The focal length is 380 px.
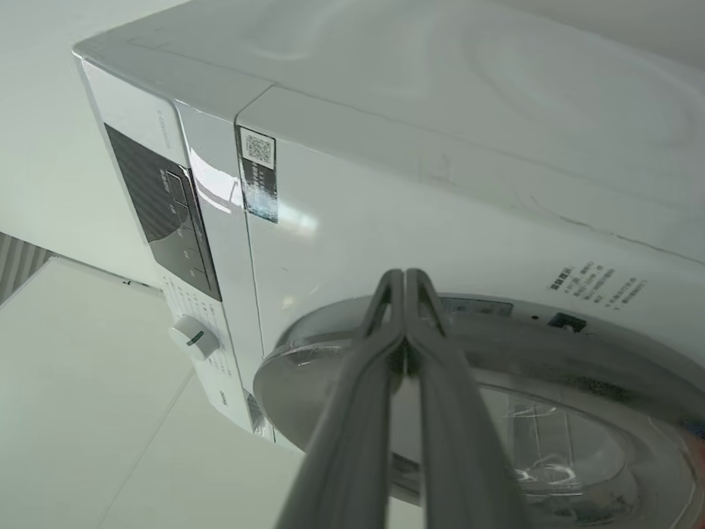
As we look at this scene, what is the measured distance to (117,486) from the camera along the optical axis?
128.0 centimetres

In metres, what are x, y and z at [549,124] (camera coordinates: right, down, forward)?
(0.148, -0.106, 0.274)

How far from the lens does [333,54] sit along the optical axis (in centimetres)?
30.9

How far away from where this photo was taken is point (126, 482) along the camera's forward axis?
1288 millimetres

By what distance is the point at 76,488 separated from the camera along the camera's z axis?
1.275 metres

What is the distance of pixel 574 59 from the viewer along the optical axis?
40.9cm

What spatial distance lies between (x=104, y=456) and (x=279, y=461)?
56.5 centimetres

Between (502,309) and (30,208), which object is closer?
(502,309)

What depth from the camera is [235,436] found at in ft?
4.505

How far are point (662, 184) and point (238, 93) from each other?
28.4 centimetres

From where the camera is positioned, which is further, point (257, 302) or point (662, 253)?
point (257, 302)

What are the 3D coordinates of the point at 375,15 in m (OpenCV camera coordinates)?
(0.024, -0.269, 0.409)

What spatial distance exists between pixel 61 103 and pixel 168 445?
108.4 centimetres

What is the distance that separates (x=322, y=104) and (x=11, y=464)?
65.64 inches

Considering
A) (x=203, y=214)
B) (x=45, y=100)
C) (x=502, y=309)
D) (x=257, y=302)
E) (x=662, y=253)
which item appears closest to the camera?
(x=662, y=253)

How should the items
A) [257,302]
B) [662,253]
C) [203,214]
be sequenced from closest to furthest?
[662,253], [203,214], [257,302]

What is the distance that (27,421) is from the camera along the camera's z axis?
4.535 ft

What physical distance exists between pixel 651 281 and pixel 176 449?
1.505 metres

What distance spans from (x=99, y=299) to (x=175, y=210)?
1.641m

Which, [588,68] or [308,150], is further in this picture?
[588,68]

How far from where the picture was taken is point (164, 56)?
0.264 m

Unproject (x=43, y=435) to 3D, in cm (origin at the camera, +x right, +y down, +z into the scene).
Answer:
(-101.7, 56.5, 136.2)

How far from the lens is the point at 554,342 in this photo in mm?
221
